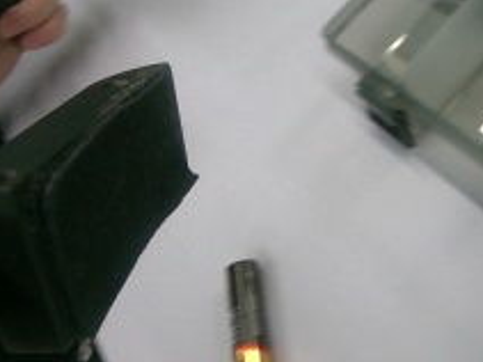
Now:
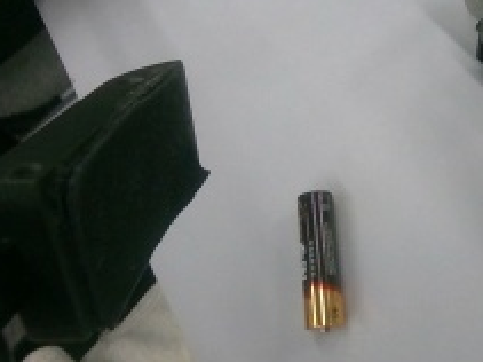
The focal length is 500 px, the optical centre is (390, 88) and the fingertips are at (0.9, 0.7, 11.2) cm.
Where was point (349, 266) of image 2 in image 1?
[276, 324]
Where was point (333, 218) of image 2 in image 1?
[257, 283]
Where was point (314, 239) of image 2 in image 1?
[239, 306]
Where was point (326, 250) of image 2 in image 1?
[251, 314]
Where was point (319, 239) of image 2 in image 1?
[244, 305]
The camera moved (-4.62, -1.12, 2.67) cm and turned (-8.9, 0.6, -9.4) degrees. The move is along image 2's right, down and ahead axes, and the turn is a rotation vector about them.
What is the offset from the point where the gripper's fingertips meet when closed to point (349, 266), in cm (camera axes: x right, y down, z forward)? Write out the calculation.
Match in image 1: (276, 324)
Lens distortion: small
With the camera's turn undone = (276, 324) rotated by (8.9, -0.6, 9.4) degrees = (248, 215)
Disparity in x = 248 - 349 = -101 px
Pixels from centre = 248 - 390 = -142 px
Depth = (focal length × move right - pixels from centre × move ahead) / disparity = (500 × (-4.62) - (-142) × 2.67) / (-101) = (-2310 - (-379.14)) / (-101) = -1930.86 / (-101) = 19.1 cm
Right of the camera = (x - centre x) × depth / focal length = (349 - 390) × 19.1 / 500 = -1.6 cm
Down from the camera = (y - centre y) × depth / focal length = (266 - 88) × 19.1 / 500 = 6.8 cm
Offset = (right, down, depth) - fingertips = (-1.6, 6.8, 19.1) - (0.9, 0.7, 11.2) = (-2.5, 6.1, 7.9) cm
Is that point where the fingertips would close? no
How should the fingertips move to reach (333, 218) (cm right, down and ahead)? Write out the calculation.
Match in image 1: (257, 283)
Lens distortion: small
With the camera's turn undone = (257, 283) rotated by (8.9, -0.6, 9.4) degrees = (235, 175)
Disparity in x = 235 - 333 = -98 px
Pixels from centre = 235 - 390 = -155 px
Depth = (focal length × move right - pixels from centre × move ahead) / disparity = (500 × (-4.62) - (-155) × 2.67) / (-98) = (-2310 - (-413.85)) / (-98) = -1896.15 / (-98) = 19.3 cm
Right of the camera = (x - centre x) × depth / focal length = (333 - 390) × 19.3 / 500 = -2.2 cm
Down from the camera = (y - centre y) × depth / focal length = (218 - 88) × 19.3 / 500 = 5.0 cm
Offset = (right, down, depth) - fingertips = (-2.2, 5.0, 19.3) - (0.9, 0.7, 11.2) = (-3.1, 4.3, 8.1) cm
Is that point where the fingertips would close? no
